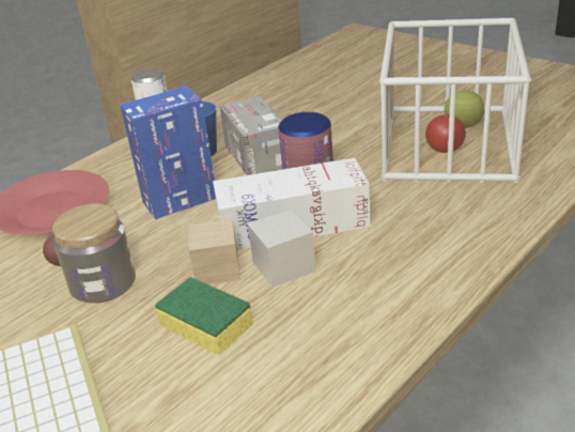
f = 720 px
From where the picture was taken, the point at (x=562, y=236) is about 212.3cm away.
Of the pair the plate seen at (x=45, y=200) and the sponge seen at (x=204, y=314), the one farther out is the plate.
The Euclidean distance from the point at (x=331, y=207) to the plate seen at (x=45, y=200) measures 45.4cm.
The camera is separated from the point at (x=258, y=170) by 110.5cm.
Along the camera's viewing axis, the box seen at (x=252, y=135) is 107.1cm out.
Out of the point at (x=94, y=419) and the jar seen at (x=93, y=252), the one further from the camera is the jar seen at (x=93, y=252).
The point at (x=513, y=173) lies at roughly 103.9cm from the camera.
In this image, the depth of the point at (x=281, y=228) is roughly 88.3cm.
